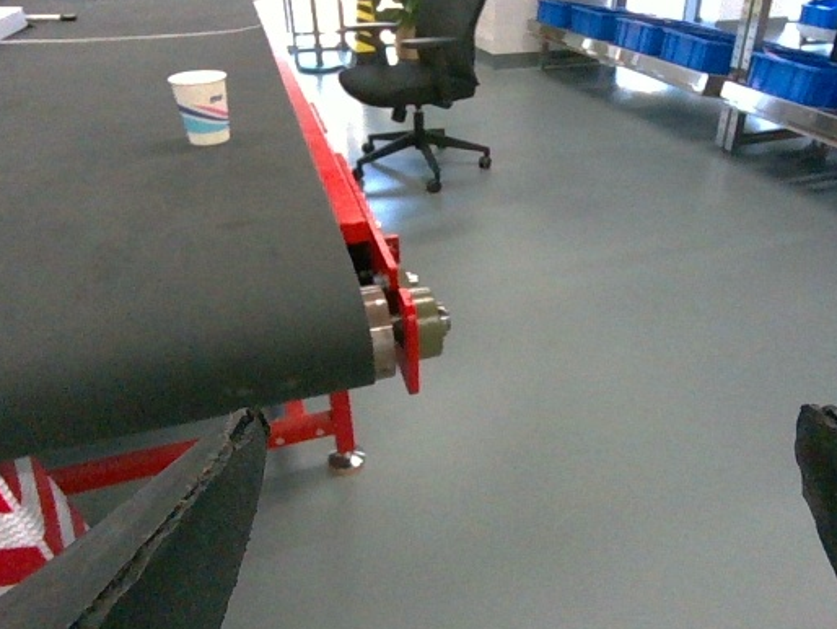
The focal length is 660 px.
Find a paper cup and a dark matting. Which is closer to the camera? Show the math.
Paper cup: at (199, 90), depth ≈ 86.5 cm
Dark matting: at (137, 281), depth ≈ 58.7 cm
Depths: 58.7 < 86.5
Closer: dark matting
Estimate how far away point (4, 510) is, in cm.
84.3
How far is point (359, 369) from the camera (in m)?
0.567
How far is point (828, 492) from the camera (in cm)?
9.2
